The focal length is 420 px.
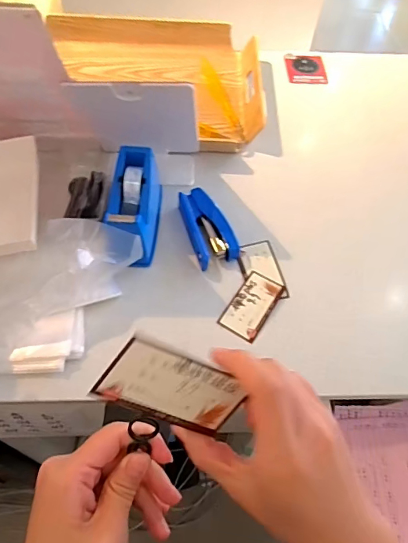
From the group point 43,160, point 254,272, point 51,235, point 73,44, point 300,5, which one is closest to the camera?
point 51,235

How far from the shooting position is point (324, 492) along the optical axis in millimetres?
231

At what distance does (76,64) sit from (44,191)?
10.66 inches

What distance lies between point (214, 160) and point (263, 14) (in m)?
1.71

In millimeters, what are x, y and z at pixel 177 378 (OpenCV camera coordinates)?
(-16, 62, 245)

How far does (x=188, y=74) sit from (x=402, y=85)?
41.1 cm

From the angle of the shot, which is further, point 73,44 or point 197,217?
point 73,44

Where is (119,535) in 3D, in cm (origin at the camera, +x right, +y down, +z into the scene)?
(-4.8, 15.1, 24.2)

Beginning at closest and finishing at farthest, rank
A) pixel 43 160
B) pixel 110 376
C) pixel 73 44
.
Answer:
pixel 110 376 → pixel 43 160 → pixel 73 44

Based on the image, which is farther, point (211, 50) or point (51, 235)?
point (211, 50)

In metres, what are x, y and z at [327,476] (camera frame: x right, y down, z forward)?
(0.067, 0.111, 0.230)

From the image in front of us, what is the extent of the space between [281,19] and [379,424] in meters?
2.01

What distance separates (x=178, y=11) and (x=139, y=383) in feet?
7.28

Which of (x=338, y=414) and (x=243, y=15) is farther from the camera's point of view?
(x=243, y=15)

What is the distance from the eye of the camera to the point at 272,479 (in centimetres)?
22.9

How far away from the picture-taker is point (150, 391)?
0.25 m

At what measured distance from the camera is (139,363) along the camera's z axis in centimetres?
23.3

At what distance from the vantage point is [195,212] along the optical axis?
1.877 ft

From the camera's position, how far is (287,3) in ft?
6.31

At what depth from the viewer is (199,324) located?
0.51 m

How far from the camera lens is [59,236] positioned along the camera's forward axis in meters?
0.48

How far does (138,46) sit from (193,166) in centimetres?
30.5

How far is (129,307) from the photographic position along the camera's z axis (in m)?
0.51
